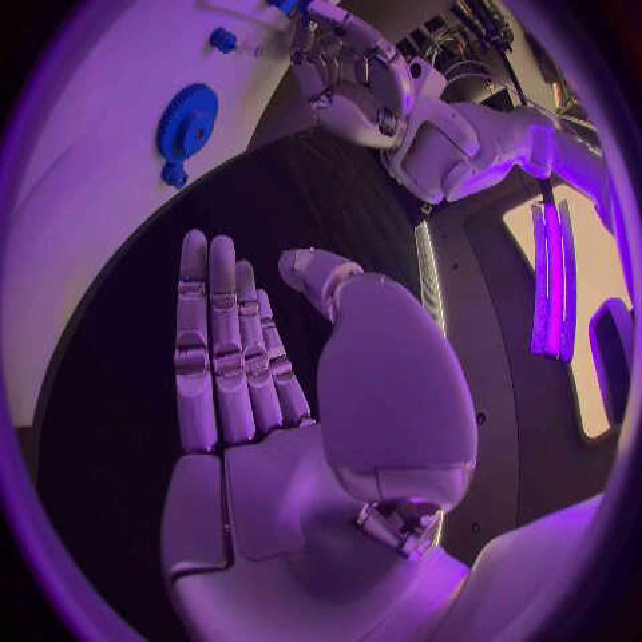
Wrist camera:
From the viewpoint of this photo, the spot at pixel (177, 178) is 12.0 cm away.
